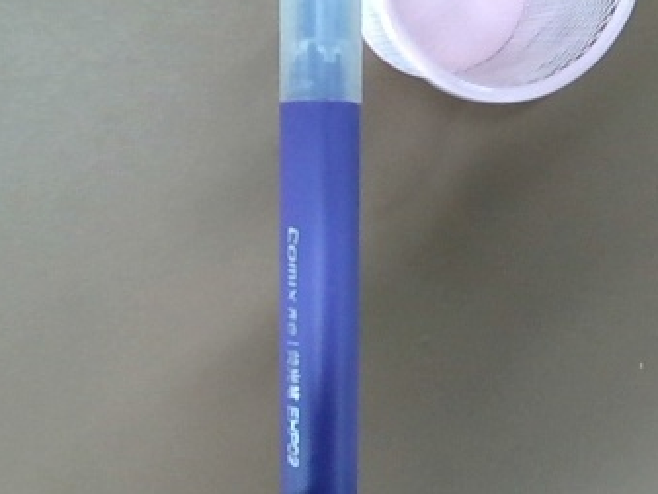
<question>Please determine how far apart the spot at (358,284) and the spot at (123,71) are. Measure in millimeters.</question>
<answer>Roughly 220 millimeters.</answer>
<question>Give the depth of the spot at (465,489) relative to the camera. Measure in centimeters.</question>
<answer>Roughly 39.6 centimeters.</answer>
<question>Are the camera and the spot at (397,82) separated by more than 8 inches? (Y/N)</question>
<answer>Y.</answer>
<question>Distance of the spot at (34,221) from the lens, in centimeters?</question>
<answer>Roughly 34.2 centimeters.</answer>
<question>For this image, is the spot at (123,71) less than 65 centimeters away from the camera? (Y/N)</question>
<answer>Y.</answer>
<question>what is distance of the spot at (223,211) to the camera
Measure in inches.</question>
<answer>Roughly 13.7 inches.</answer>
